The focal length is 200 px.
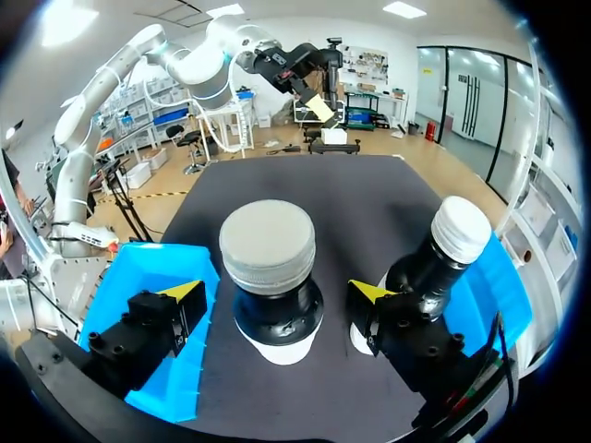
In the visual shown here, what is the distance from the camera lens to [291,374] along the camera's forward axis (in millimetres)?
169

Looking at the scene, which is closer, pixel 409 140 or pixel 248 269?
pixel 248 269

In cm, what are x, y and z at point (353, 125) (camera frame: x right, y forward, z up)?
(128.9, 324.3, 171.9)

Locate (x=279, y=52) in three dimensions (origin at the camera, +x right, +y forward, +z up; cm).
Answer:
(-1.0, 25.6, 29.2)

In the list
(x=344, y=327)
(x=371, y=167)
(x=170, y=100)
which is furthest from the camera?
(x=170, y=100)

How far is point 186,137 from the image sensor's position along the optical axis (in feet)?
7.31

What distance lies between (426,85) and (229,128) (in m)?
4.34

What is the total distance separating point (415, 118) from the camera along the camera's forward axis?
11.584ft

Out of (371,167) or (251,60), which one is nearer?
(251,60)

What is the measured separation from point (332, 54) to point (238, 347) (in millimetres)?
2535

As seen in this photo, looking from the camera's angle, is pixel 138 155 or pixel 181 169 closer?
pixel 181 169

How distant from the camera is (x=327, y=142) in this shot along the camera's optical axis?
2.28 m

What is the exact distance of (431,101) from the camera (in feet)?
9.09

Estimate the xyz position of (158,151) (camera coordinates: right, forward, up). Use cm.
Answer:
(-206.1, 258.2, 105.0)

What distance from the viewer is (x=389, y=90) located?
319.6 cm

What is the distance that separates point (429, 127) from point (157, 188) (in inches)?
196.88

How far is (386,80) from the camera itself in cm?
305.2

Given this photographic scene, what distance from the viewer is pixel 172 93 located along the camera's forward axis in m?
2.94

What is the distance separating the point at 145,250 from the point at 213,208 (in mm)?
201

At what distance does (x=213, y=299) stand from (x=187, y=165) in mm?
2704

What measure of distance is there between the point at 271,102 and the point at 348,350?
4.06 metres

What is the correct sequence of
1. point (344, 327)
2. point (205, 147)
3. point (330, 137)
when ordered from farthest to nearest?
point (330, 137)
point (205, 147)
point (344, 327)

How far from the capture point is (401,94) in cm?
314.2
